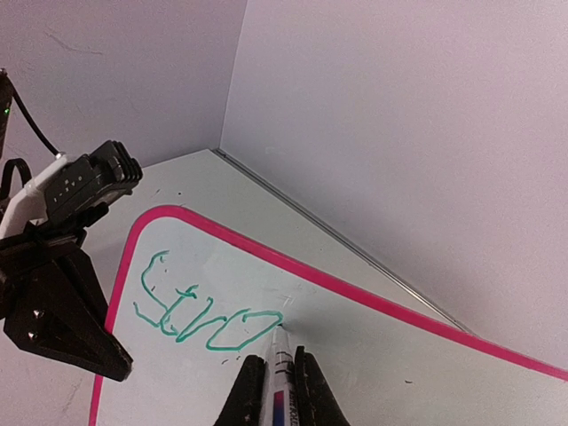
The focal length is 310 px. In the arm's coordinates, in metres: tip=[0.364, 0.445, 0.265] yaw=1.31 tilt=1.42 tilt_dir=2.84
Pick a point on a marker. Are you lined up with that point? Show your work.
Marker: at (279, 412)
Spot straight below the gripper: (284, 366)
Offset right in the picture ≈ -0.007 m
Offset up in the picture ≈ -0.024 m
Picture right, in the arm's axes = (cos(yaw), sin(yaw)) = (cos(1.31), sin(1.31)) = (0.258, 0.966)
Picture up, in the arm's axes = (-sin(yaw), cos(yaw)) = (-0.966, 0.258)
Move = offset right × picture right + offset up × picture up = -0.007 × (0.258, 0.966) + (-0.024) × (-0.966, 0.258) = (0.021, -0.013) m
New position = tip + move = (0.364, 0.445) + (0.021, -0.013) = (0.385, 0.432) m
Length of the move = √(0.021² + (-0.013)²) = 0.025 m
Lined up (within 0.02 m)? 0.025 ≥ 0.02, so no
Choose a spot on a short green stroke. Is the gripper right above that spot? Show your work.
Short green stroke: at (198, 323)
Spot straight below the gripper: (284, 366)
Offset right in the picture ≈ -0.034 m
Offset up in the picture ≈ 0.042 m
Picture right, in the arm's axes = (cos(yaw), sin(yaw)) = (cos(1.31), sin(1.31)) = (0.258, 0.966)
Picture up, in the arm's axes = (-sin(yaw), cos(yaw)) = (-0.966, 0.258)
Move = offset right × picture right + offset up × picture up = -0.034 × (0.258, 0.966) + 0.042 × (-0.966, 0.258) = (-0.049, -0.022) m
New position = tip + move = (0.364, 0.445) + (-0.049, -0.022) = (0.315, 0.423) m
Length of the move = √((-0.049)² + (-0.022)²) = 0.054 m
Lined up (within 0.02 m)? 0.054 ≥ 0.02, so no
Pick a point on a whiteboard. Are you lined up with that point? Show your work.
Whiteboard: at (201, 293)
Spot straight below the gripper: (284, 366)
Offset right in the picture ≈ -0.034 m
Offset up in the picture ≈ 0.051 m
Picture right, in the arm's axes = (cos(yaw), sin(yaw)) = (cos(1.31), sin(1.31)) = (0.258, 0.966)
Picture up, in the arm's axes = (-sin(yaw), cos(yaw)) = (-0.966, 0.258)
Move = offset right × picture right + offset up × picture up = -0.034 × (0.258, 0.966) + 0.051 × (-0.966, 0.258) = (-0.058, -0.020) m
New position = tip + move = (0.364, 0.445) + (-0.058, -0.020) = (0.306, 0.425) m
Length of the move = √((-0.058)² + (-0.020)²) = 0.061 m
Lined up (within 0.02 m)? 0.061 ≥ 0.02, so no
